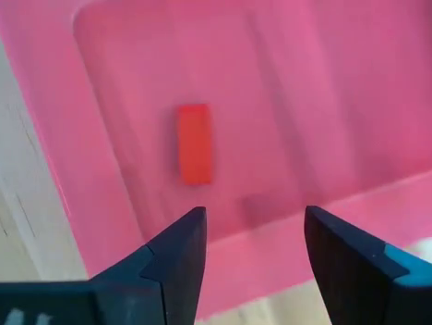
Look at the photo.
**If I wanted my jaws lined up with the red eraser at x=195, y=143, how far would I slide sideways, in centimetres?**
My estimate is 3.4 centimetres to the left.

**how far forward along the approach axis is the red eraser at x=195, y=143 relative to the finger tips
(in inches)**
Approx. 3.4 inches.

